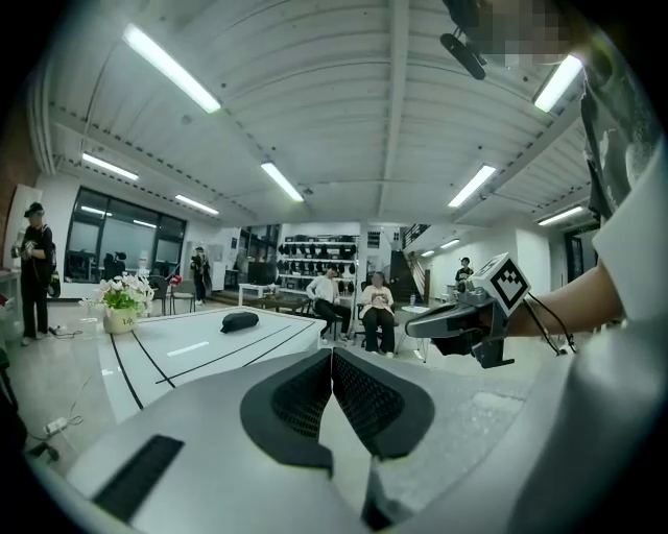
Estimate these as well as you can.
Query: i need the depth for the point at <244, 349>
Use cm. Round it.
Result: The point at <244, 349> sits about 40cm away.
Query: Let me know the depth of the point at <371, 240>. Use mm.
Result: It's roughly 4731mm from the lens.
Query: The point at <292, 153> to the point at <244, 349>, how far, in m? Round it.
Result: About 2.61m apart.
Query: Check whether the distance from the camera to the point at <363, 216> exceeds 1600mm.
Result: Yes.
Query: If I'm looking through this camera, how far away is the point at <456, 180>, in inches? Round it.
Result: 85in or so.
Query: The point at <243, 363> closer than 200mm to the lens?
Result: No.
